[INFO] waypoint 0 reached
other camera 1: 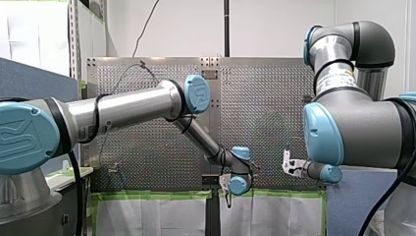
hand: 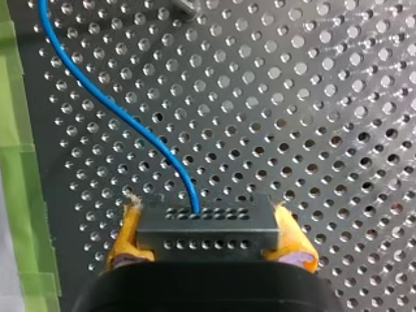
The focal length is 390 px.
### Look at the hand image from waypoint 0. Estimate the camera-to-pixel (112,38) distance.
Approx. 325 millimeters

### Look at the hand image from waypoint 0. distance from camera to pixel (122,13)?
Approx. 320 millimeters

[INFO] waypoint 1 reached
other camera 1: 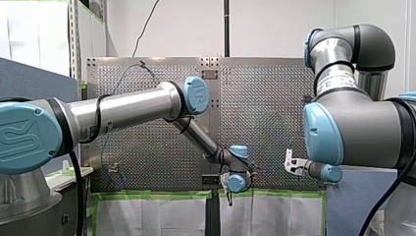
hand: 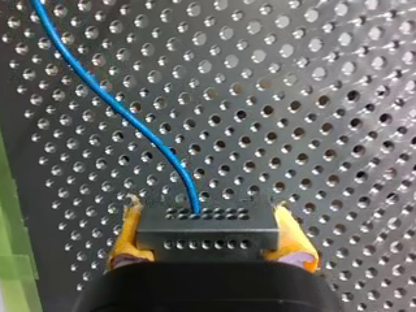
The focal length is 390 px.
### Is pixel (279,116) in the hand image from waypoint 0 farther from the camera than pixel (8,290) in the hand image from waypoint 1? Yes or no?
No

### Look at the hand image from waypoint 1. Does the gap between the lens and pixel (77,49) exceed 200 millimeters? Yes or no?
Yes

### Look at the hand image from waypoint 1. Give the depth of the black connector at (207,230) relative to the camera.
Approx. 113 millimeters

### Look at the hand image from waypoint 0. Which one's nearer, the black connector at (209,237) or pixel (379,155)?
The black connector at (209,237)

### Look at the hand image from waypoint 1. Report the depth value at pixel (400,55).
Approx. 273 millimeters

